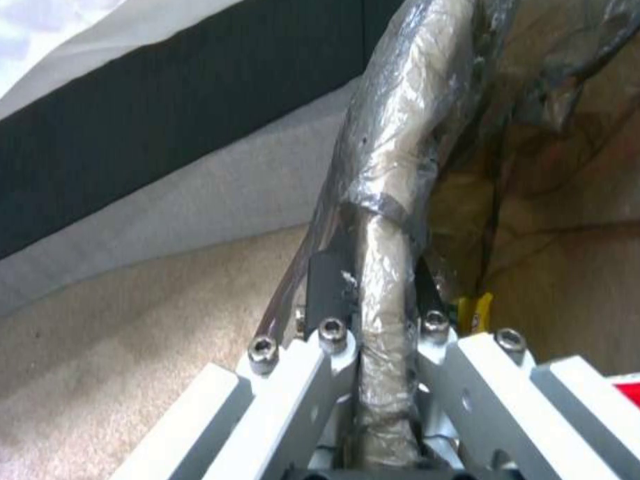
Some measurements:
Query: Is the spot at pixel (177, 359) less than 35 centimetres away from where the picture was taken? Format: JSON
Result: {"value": false}
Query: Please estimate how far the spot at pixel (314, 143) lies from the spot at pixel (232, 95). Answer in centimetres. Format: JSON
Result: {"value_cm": 12.6}
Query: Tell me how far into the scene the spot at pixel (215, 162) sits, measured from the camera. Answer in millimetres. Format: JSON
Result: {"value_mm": 473}
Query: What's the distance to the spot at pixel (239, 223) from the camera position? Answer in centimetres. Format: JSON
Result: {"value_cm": 56.0}
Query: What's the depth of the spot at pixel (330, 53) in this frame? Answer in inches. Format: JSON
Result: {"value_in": 16.7}
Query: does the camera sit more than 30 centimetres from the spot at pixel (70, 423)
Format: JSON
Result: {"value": true}
